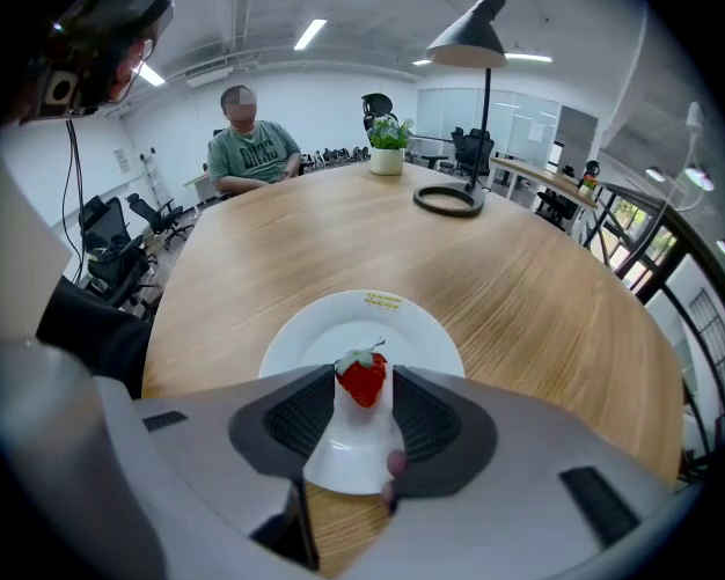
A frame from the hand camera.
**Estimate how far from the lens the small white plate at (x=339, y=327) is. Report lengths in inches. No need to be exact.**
Depth: 6 inches.

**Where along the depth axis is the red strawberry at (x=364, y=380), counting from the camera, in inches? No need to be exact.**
Approximately 4 inches.

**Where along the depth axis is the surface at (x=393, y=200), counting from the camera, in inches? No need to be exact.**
That's 13 inches.

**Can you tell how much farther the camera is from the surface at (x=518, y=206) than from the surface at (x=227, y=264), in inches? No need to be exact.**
Depth difference is 4 inches.

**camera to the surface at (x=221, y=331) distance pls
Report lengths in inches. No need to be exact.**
About 6 inches.

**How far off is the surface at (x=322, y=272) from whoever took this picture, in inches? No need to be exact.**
Looks like 8 inches.

